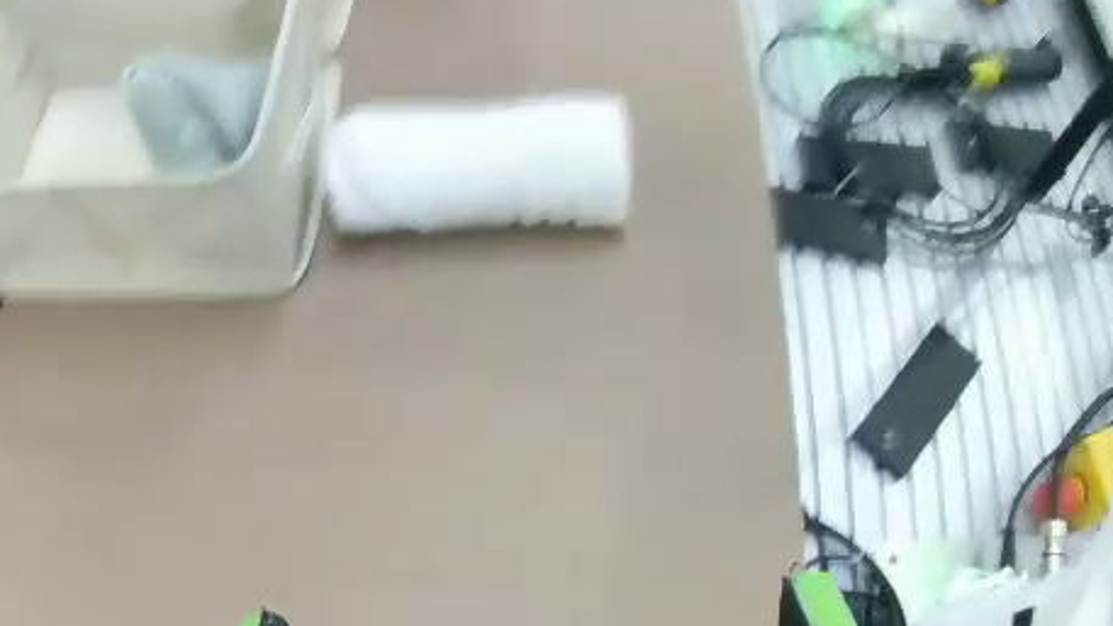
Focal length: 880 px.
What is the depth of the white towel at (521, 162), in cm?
59.4
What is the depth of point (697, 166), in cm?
65.2
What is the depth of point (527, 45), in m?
0.709
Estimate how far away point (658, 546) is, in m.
0.540
